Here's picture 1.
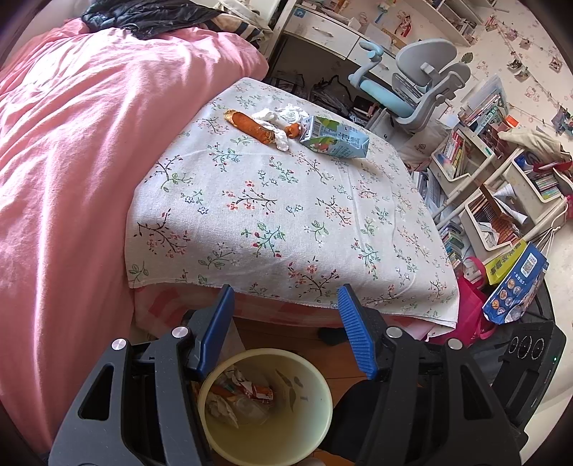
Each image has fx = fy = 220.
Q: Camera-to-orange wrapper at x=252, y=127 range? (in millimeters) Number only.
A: 295
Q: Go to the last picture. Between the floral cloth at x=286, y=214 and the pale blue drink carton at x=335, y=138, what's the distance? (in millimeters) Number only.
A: 189
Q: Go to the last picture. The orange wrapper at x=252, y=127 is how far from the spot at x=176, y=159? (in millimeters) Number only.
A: 132
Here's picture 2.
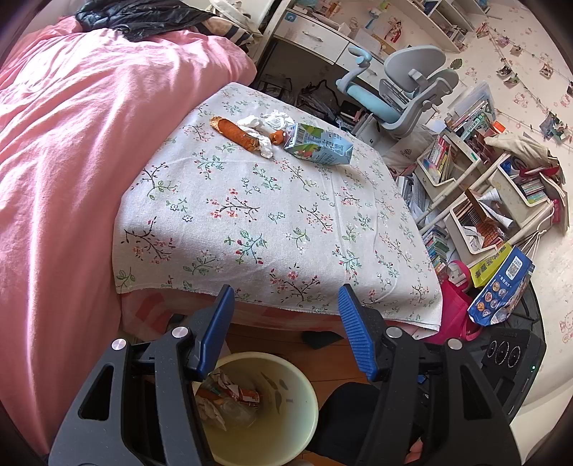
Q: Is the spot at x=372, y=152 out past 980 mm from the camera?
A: No.
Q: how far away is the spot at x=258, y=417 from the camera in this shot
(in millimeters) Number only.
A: 378
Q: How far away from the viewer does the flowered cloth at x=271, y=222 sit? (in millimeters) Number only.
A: 244
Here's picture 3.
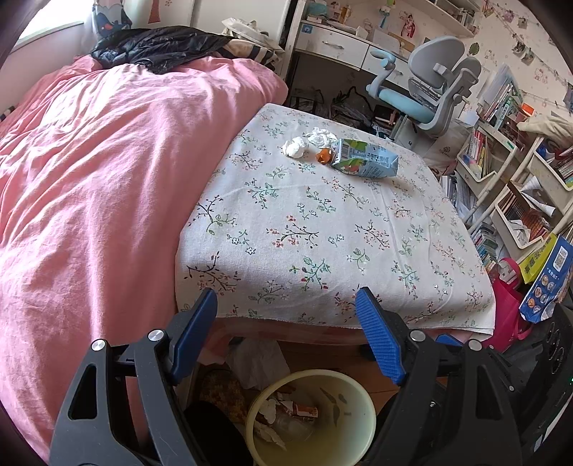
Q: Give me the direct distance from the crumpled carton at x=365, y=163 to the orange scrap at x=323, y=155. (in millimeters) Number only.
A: 73
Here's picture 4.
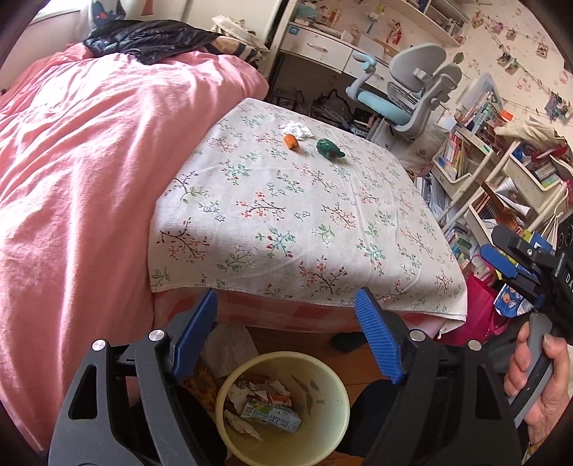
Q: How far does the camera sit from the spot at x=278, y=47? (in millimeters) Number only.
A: 925
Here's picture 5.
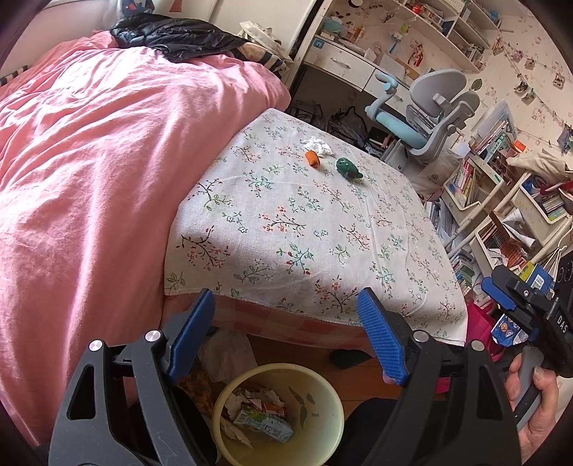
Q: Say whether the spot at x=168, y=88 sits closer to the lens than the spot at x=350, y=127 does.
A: Yes.
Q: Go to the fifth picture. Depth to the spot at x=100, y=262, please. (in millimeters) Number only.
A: 126
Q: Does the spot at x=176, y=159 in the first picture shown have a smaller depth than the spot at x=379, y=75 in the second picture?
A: Yes.
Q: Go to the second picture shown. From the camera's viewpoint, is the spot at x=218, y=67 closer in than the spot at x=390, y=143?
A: Yes.
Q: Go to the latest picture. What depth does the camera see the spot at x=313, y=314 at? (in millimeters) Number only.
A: 262
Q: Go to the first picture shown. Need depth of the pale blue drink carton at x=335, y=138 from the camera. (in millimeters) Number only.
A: 336
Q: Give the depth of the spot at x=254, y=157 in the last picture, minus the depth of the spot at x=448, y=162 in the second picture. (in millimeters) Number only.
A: -514
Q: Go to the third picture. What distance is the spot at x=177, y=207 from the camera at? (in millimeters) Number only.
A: 217
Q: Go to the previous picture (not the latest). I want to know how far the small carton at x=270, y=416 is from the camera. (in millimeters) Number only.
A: 340
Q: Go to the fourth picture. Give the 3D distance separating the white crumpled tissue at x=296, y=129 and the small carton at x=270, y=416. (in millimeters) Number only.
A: 621
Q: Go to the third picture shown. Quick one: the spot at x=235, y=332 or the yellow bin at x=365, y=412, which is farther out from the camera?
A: spot at x=235, y=332
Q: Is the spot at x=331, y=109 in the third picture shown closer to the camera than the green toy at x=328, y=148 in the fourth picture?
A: No.
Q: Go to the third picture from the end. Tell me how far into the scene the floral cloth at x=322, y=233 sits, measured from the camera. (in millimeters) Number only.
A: 254
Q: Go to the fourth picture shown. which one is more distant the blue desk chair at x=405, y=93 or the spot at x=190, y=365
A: blue desk chair at x=405, y=93
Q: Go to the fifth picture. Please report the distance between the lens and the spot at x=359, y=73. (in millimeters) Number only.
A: 1030
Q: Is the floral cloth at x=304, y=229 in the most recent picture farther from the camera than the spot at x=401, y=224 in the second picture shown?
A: No.
